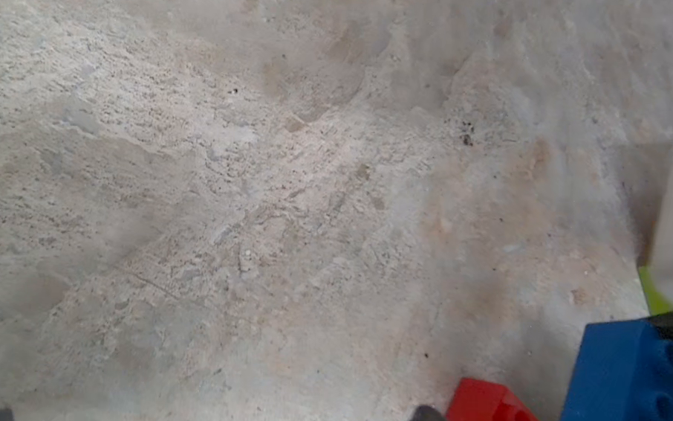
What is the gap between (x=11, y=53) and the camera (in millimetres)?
135

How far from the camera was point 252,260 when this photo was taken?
0.568 ft

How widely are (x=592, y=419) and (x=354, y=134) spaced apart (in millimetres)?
108

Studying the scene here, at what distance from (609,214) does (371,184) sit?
0.13 metres

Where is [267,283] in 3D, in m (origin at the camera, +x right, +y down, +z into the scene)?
(-0.025, 0.023, 0.175)

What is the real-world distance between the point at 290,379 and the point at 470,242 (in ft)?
0.31

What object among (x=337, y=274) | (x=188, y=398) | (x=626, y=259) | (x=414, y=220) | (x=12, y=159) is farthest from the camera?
(x=626, y=259)

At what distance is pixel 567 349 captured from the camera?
0.25m

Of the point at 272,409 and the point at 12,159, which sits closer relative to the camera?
the point at 12,159

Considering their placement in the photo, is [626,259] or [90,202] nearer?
[90,202]

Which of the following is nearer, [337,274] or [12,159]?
[12,159]

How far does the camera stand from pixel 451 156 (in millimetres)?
229

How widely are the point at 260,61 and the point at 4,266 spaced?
0.11 metres

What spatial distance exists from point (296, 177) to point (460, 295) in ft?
0.27

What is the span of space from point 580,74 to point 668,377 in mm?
157

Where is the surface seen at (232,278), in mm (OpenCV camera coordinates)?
(-36, 21, 168)

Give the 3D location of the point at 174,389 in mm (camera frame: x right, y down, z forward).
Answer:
(-50, 51, 154)

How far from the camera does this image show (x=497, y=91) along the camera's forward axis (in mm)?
251

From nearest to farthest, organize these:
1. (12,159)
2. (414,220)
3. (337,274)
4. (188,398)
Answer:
(12,159) → (188,398) → (337,274) → (414,220)

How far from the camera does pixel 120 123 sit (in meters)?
0.15

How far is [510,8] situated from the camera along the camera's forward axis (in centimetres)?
26.6

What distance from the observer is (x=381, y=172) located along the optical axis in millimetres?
208

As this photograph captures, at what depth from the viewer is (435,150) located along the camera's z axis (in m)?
0.23
